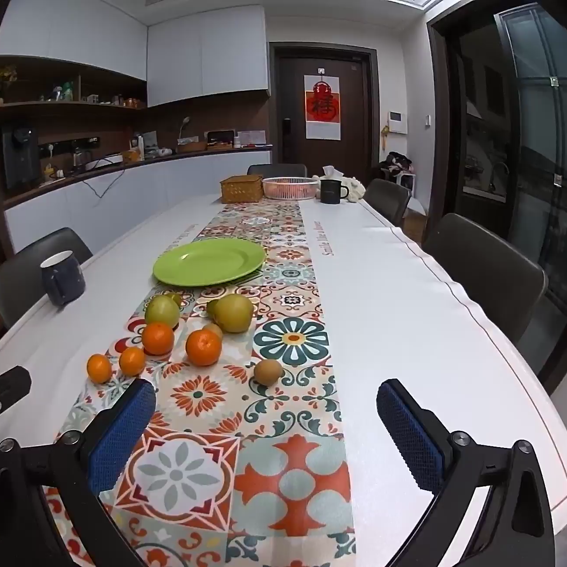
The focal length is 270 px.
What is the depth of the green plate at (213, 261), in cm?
51.6
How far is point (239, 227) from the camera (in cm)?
74.1
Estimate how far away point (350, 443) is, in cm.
20.2
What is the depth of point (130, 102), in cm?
158.3
